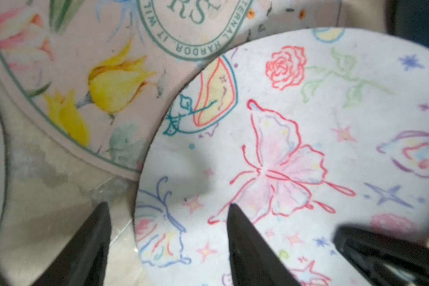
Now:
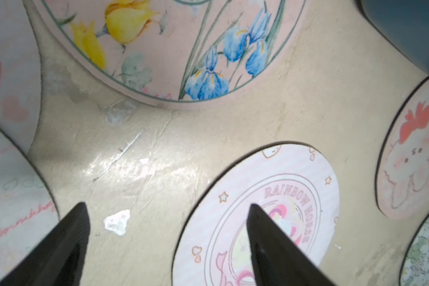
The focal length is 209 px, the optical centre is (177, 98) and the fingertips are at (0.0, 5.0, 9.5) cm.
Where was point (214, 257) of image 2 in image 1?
out of view
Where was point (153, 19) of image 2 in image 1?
[149, 81]
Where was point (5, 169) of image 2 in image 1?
out of view
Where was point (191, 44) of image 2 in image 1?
[195, 107]
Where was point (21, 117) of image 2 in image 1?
out of view
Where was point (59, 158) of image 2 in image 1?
[30, 258]
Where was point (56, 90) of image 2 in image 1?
[25, 175]
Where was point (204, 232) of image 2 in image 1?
out of view
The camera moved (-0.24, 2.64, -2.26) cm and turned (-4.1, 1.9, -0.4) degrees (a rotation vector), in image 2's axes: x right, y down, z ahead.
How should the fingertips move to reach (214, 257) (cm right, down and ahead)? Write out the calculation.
Same point in image 1: out of view, so can't triangulate
Depth by eye ~ 16.7 cm
Right of the camera ~ 3.0 cm
Down from the camera ~ 11.9 cm
From the fingertips = (right, down, depth) - fingertips = (3.0, 11.9, 16.7) - (0.0, 5.0, 9.5) = (3.0, 6.9, 7.2) cm
Between the fingers? no
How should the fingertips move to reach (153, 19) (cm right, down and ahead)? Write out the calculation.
Same point in image 1: (149, 81)
Lens distortion: small, but non-square pixels can throw off triangulation
Depth by eye ~ 11.4 cm
Right of the camera ~ -1.3 cm
Down from the camera ~ -4.0 cm
From the fingertips = (right, down, depth) - fingertips = (-1.3, -4.0, 11.4) - (0.0, 5.0, 9.5) = (-1.3, -9.0, 1.9) cm
Between the fingers? no
